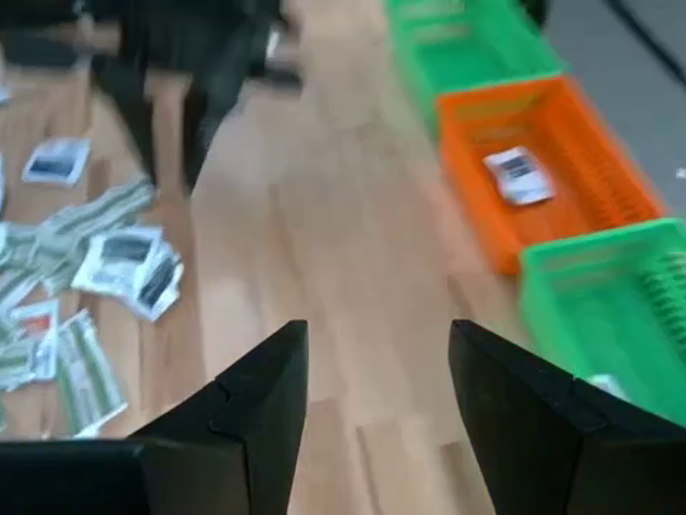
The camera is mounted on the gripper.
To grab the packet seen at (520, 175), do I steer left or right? right
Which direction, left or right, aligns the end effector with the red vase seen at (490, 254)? There isn't a red vase in this view.
